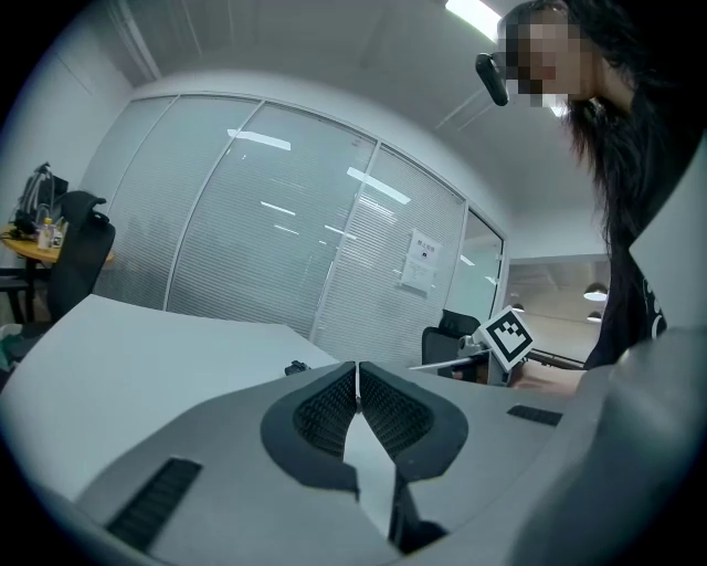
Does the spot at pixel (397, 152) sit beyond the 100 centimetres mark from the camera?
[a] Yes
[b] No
a
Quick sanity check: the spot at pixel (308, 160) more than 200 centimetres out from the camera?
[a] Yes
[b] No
b
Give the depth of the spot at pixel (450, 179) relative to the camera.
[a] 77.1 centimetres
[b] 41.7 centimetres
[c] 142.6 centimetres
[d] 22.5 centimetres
c
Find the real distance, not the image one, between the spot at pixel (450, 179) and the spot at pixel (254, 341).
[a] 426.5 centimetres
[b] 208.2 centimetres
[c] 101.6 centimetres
b
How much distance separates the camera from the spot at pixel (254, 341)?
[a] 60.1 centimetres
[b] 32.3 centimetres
a
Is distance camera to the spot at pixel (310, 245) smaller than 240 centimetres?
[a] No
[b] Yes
b
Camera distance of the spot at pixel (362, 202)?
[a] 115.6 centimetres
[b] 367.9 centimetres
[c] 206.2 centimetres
a
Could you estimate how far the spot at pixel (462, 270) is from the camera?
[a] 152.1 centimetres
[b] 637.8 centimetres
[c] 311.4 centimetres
a
